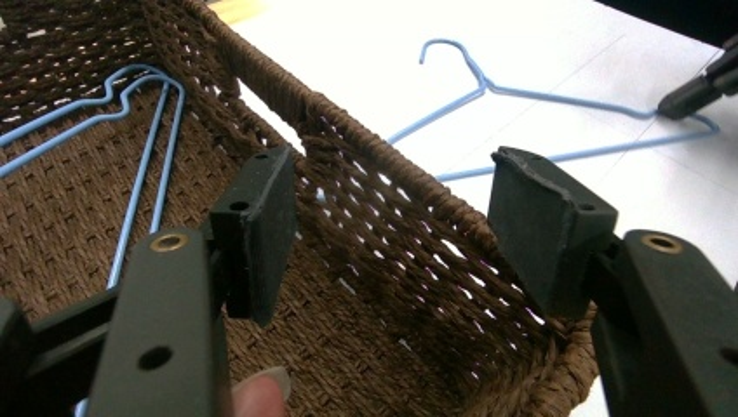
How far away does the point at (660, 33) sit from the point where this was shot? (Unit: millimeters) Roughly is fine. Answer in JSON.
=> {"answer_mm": 467}
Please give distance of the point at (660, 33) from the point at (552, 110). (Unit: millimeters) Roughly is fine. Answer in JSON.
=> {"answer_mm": 245}
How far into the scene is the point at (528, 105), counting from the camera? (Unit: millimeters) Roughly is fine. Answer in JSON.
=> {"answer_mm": 367}
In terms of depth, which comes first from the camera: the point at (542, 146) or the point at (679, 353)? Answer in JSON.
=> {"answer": "point at (679, 353)"}
